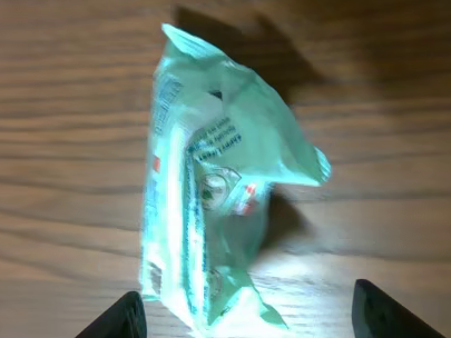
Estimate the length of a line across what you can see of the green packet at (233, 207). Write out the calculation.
Real span ≈ 9.9 cm
Endpoints: (221, 336), (248, 68)
Span in the image = √((248 - 221)² + (336 - 68)²) = 269 px
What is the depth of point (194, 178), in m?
0.11
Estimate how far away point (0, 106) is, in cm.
16.8
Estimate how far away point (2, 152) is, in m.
0.18
